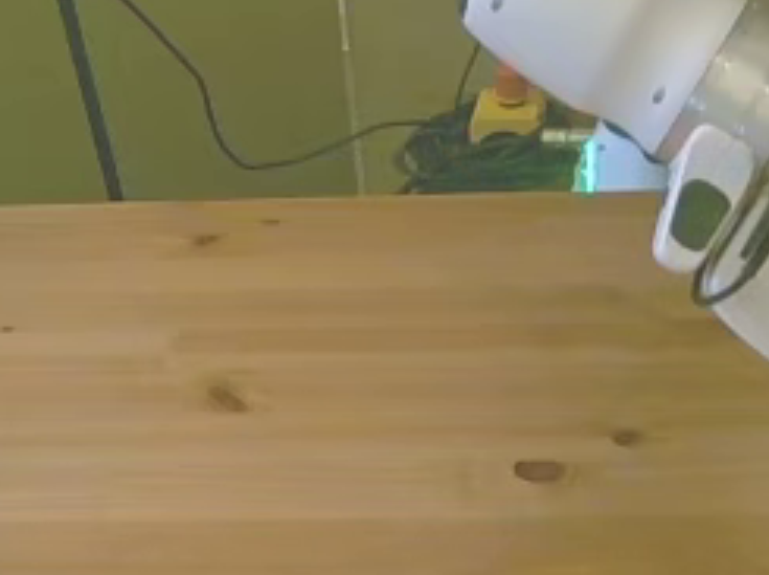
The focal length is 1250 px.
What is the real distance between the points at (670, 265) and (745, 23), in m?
0.12
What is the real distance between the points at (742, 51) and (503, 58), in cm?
11.3
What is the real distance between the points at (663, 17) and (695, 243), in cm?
10.5
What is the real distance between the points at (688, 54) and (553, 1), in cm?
6.6
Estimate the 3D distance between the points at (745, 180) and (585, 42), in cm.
9.7
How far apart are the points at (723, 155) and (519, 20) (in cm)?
11.3
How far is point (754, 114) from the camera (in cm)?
56.3
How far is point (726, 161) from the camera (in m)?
0.57
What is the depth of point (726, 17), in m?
0.57
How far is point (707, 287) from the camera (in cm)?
58.8
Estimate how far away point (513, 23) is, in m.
0.58
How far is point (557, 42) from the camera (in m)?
0.57
